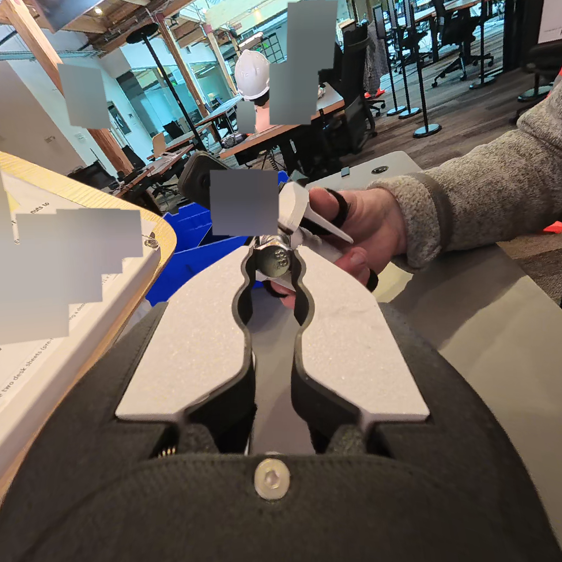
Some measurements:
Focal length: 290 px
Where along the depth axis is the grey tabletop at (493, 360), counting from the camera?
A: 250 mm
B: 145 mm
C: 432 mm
A
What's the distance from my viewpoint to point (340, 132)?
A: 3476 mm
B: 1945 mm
B
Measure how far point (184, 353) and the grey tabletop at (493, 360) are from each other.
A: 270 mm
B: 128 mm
A
